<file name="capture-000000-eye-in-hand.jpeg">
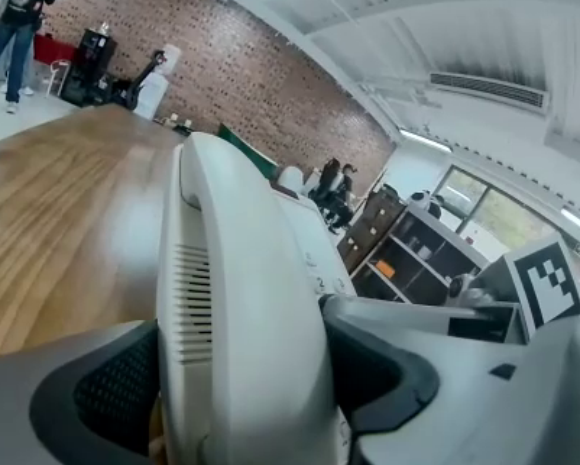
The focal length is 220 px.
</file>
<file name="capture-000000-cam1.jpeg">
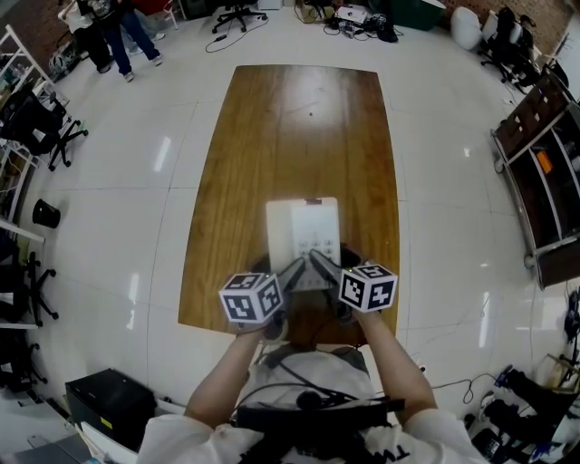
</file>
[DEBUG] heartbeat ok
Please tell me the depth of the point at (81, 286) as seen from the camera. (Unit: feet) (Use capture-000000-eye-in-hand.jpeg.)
Around 0.4 ft.
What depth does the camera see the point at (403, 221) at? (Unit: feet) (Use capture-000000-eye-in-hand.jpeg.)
About 5.6 ft.
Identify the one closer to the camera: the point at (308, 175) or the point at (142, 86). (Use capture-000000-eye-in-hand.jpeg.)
Should be the point at (142, 86).
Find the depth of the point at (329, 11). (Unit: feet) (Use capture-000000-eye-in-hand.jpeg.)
6.9 ft, roughly.
